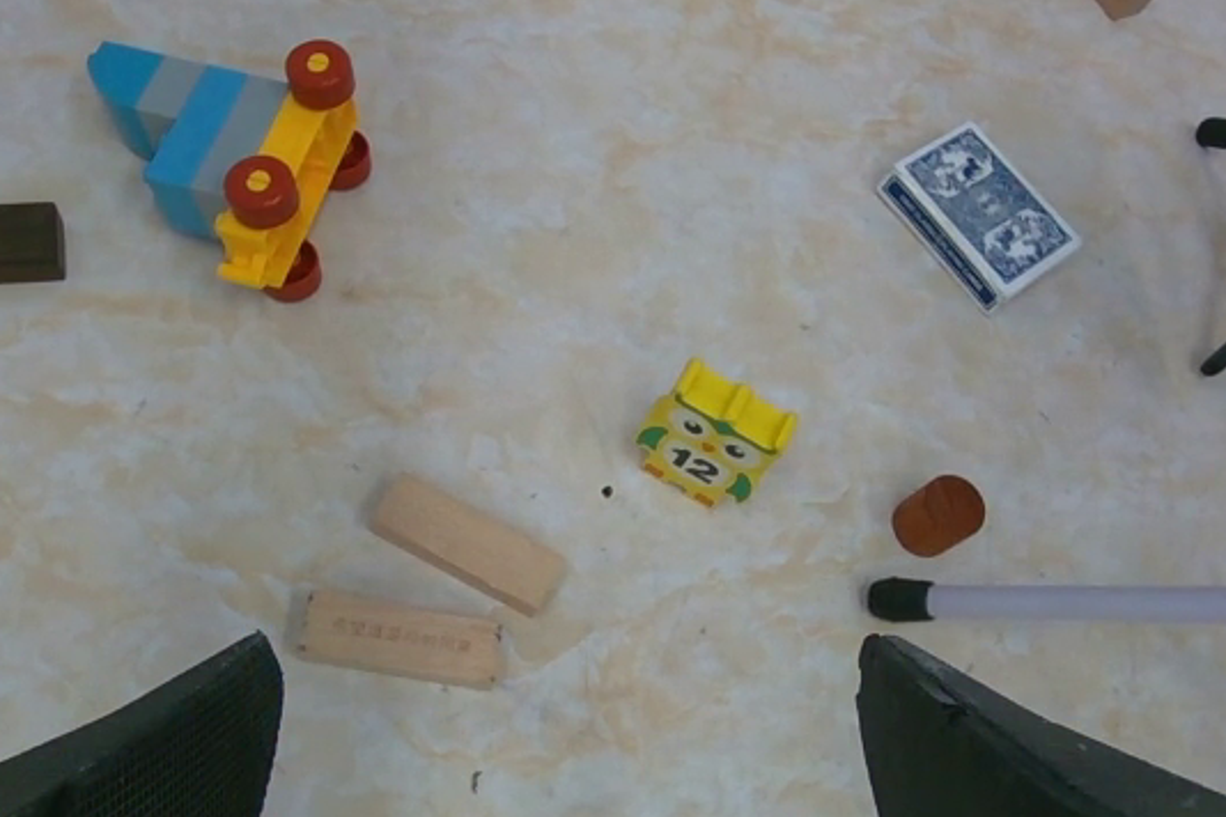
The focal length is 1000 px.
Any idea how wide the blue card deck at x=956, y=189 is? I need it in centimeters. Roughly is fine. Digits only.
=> 9
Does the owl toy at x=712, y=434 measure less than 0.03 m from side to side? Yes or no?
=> No
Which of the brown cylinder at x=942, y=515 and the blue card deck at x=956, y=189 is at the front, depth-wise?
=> brown cylinder
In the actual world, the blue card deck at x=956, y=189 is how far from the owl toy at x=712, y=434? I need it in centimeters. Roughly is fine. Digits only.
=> 23
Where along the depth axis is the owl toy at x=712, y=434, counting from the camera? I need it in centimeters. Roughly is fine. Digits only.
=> 39
